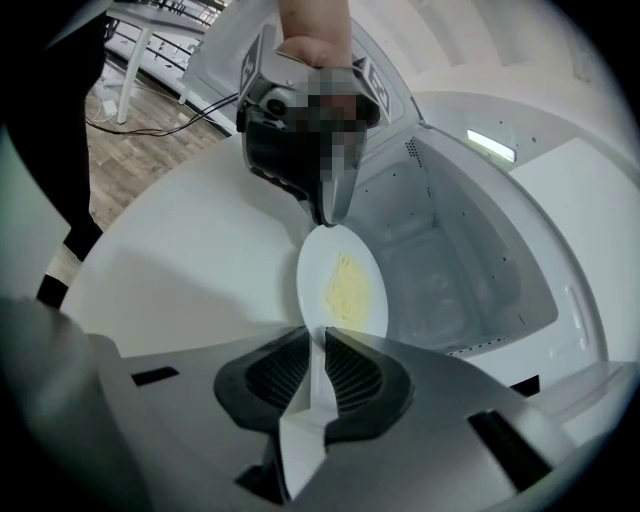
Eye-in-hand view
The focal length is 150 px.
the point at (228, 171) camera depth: 17.7 cm
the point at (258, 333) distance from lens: 13.4 cm
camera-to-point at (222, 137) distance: 106.8 cm
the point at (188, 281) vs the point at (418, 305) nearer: the point at (188, 281)
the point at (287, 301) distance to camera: 17.7 cm
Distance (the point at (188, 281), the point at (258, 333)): 8.0 cm
